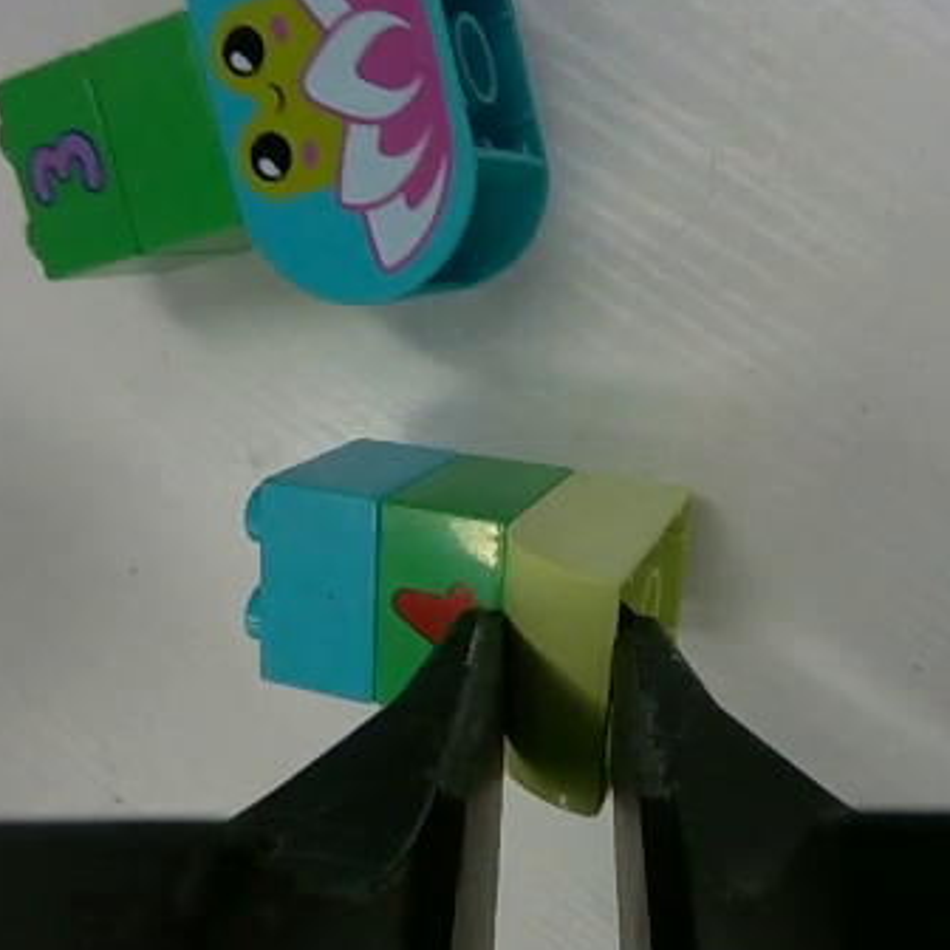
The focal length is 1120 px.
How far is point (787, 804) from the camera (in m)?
0.08
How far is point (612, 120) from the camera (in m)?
0.17
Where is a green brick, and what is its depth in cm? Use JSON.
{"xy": [145, 69], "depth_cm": 16.2}
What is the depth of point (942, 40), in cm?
15.7
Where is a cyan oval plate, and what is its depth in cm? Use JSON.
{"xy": [315, 4], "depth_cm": 15.1}
